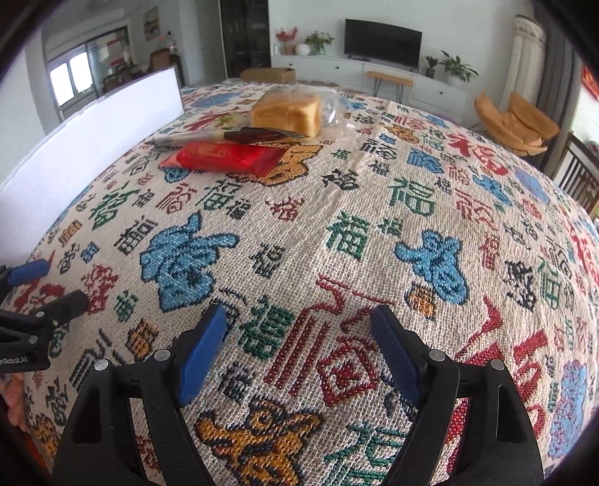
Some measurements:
distance from the point at (270, 217) to the point at (300, 195)?
a) 19 millimeters
b) 32 millimeters
b
What's the distance to the point at (411, 306) from the camera position?
a) 118 millimeters
b) 227 millimeters
a
Between the point at (343, 281) and the point at (286, 83), what's the distance?
a) 628 millimeters
b) 2804 millimeters
c) 1327 millimeters
b
